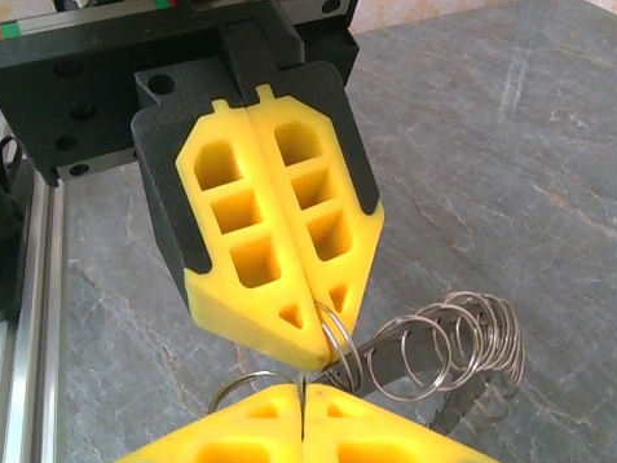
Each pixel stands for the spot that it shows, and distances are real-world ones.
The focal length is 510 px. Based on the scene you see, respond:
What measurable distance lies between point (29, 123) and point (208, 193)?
0.050m

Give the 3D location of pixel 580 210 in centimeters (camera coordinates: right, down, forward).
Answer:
(21.8, -1.7, 40.4)

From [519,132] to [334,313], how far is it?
432 millimetres

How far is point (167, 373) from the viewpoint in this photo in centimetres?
32.4

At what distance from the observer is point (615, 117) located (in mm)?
495

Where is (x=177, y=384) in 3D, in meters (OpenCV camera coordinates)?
(-0.082, 0.096, 0.318)

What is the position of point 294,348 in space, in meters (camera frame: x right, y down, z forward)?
(-0.003, 0.027, 0.117)

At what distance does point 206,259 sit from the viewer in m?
0.112

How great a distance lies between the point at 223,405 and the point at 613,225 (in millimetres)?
319

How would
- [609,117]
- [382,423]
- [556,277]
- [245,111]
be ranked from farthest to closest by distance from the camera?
[609,117] > [556,277] > [245,111] > [382,423]

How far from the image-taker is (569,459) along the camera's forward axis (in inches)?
10.67

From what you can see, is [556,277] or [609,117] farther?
[609,117]

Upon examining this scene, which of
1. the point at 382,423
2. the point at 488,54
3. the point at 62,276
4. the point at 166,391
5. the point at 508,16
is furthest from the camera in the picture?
the point at 508,16

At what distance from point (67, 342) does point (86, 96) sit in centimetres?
27.2

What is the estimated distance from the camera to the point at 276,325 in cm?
11.4

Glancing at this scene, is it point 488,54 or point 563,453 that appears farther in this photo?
point 488,54

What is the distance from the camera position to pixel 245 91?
0.121 meters

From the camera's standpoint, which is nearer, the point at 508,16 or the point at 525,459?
the point at 525,459

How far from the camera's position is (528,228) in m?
0.394

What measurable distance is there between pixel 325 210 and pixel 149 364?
250 mm

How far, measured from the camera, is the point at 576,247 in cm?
37.6

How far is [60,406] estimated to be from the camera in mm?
312

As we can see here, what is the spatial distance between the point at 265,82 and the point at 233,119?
1.3 centimetres
